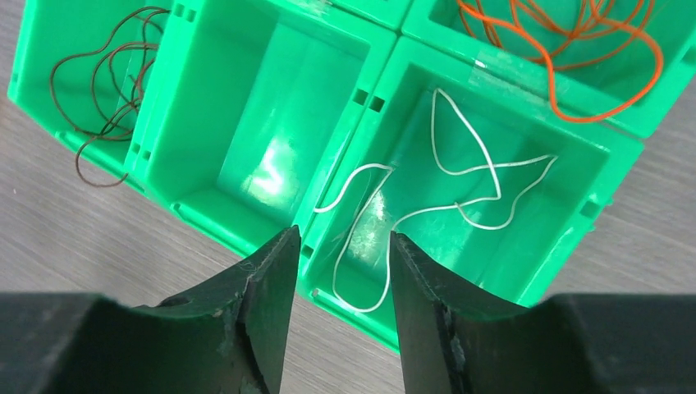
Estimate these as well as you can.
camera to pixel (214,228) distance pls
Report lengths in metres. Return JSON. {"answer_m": 0.259}
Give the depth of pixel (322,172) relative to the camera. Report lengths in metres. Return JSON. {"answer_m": 0.194}
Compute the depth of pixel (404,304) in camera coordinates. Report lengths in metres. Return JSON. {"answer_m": 0.104}
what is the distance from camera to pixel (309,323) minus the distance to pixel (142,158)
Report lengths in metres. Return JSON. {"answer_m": 0.075}
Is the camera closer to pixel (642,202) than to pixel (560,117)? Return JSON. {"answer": false}
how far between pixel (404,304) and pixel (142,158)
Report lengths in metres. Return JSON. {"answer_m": 0.201}
